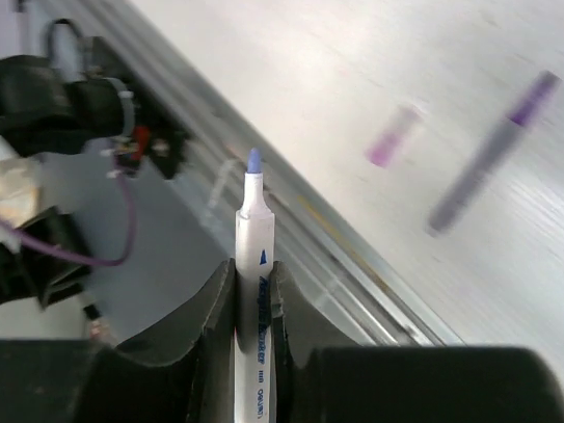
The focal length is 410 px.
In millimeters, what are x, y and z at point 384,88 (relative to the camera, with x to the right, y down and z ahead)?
(65, -77, 261)

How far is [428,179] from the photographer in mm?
256

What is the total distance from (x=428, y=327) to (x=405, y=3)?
214mm

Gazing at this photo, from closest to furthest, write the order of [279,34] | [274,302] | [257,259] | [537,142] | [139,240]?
[274,302] → [257,259] → [537,142] → [279,34] → [139,240]

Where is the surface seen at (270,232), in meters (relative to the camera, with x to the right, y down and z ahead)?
(-0.004, 0.007, 0.129)

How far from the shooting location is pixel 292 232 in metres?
0.361

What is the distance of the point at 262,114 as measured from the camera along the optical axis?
33.8cm

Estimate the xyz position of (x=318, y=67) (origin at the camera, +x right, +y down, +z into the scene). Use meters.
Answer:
(0.025, -0.101, 0.289)

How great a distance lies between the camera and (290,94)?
0.313 meters

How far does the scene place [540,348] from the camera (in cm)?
23.7

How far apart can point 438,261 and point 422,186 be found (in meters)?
0.050

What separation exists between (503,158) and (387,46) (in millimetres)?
95

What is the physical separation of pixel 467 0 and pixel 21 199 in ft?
2.932

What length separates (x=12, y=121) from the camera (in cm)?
35.1

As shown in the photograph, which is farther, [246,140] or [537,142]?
[246,140]

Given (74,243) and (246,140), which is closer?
(246,140)

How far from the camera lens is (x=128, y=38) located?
0.447m

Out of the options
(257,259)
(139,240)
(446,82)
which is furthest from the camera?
(139,240)

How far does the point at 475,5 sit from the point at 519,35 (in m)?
0.028

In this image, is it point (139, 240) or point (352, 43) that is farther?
point (139, 240)

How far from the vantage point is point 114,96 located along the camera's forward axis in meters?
0.437

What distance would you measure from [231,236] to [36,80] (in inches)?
9.06

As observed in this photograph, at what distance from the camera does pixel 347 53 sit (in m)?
0.272
